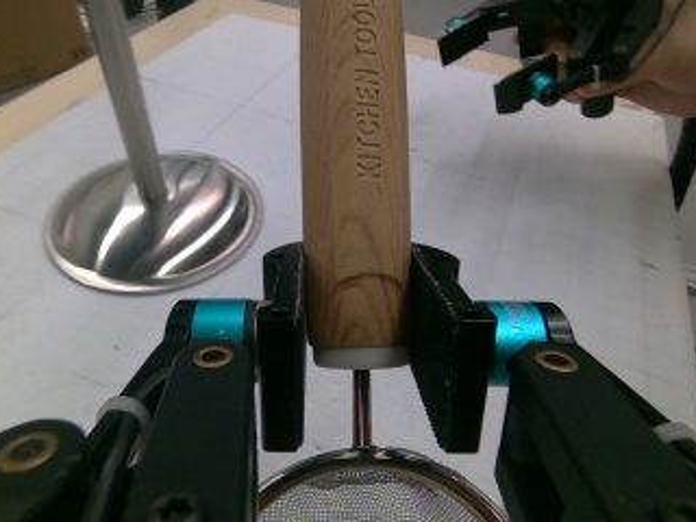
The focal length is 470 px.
Q1. What distance separates the spot at pixel <349, 94> from the camera, in cm?
A1. Approximately 8.5 cm

Q2. I need to know: is the spot at pixel <294, 418> over 4.1 cm from the camera?
A2. Yes

Q3. Need depth of the spot at pixel <9, 125> from the camera. Answer in cm.
A3. Approximately 40.1 cm

Q4. how far away is the spot at pixel <9, 125> from the spot at pixel <442, 222>
Answer in cm.
A4. Approximately 38.9 cm

Q5. Depth of the spot at pixel <159, 214> from the viewer, in cm?
A5. Approximately 31.4 cm

Q6. I'm checking: the spot at pixel <442, 222> further than 70 cm from the camera?
A6. No

Q7. Could you estimate how far the spot at pixel <79, 220> is from the camera, in cm?
A7. Approximately 30.5 cm

Q8. distance the spot at pixel <79, 220> and the spot at pixel <294, 418>
Answer in cm.
A8. Approximately 29.6 cm

